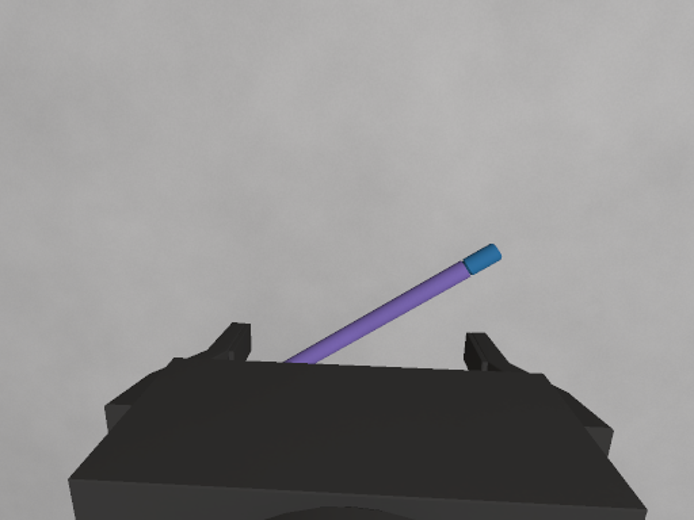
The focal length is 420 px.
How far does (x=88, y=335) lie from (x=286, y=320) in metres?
0.092

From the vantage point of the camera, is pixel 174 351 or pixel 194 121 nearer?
pixel 194 121

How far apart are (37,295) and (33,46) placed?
10.3 cm

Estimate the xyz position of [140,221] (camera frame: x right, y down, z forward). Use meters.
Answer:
(-0.086, -0.016, 0.177)

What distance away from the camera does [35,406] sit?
0.682ft

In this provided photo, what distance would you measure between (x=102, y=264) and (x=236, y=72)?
100mm

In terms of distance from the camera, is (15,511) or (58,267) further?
(15,511)

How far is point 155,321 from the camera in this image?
19.0 cm

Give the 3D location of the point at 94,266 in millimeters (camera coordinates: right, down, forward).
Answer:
(-110, 3, 184)

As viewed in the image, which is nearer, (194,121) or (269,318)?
(194,121)

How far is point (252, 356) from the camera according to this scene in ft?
0.632

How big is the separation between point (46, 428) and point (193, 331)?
9.8 centimetres

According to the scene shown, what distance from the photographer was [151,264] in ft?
0.598

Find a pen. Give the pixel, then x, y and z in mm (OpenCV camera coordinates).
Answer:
(400,305), at (22, 19, 173)

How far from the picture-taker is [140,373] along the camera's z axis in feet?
0.652

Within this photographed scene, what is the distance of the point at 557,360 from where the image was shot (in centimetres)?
18.5

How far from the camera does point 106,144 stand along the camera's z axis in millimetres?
168

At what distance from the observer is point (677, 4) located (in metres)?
0.143
